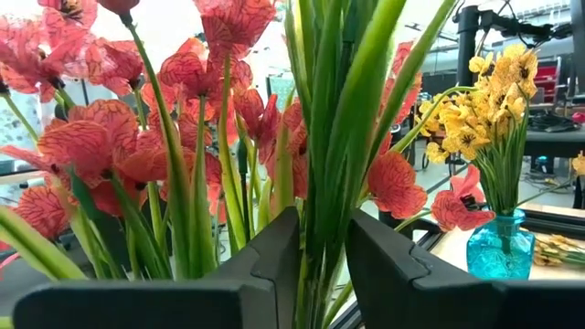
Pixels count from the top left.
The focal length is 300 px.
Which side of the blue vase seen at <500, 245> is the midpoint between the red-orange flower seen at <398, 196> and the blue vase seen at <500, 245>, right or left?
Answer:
Left
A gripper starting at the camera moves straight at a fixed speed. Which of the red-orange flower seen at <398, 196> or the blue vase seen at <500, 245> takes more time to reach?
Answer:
The blue vase
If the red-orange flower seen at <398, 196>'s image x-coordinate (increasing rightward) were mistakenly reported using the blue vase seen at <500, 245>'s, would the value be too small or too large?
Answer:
Too large
